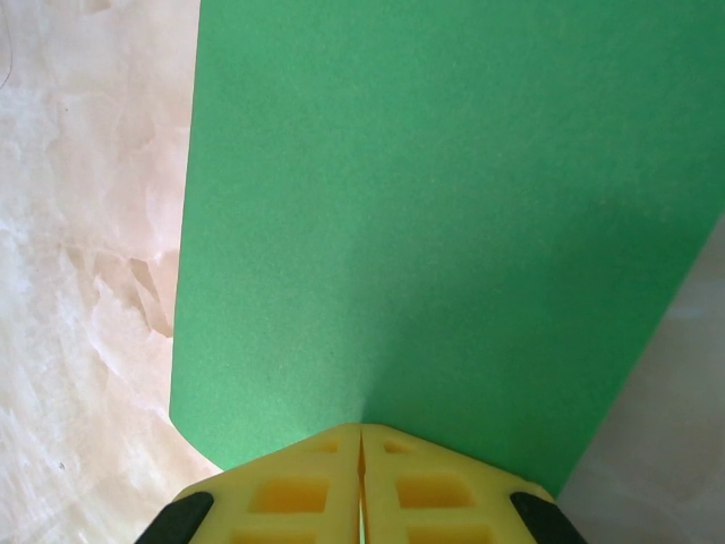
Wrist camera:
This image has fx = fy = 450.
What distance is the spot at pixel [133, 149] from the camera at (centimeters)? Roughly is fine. About 12 centimetres
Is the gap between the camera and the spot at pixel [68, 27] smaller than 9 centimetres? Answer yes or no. No
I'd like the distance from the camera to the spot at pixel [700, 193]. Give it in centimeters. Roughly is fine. About 6 centimetres
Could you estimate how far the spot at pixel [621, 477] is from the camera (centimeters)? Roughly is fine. About 7 centimetres
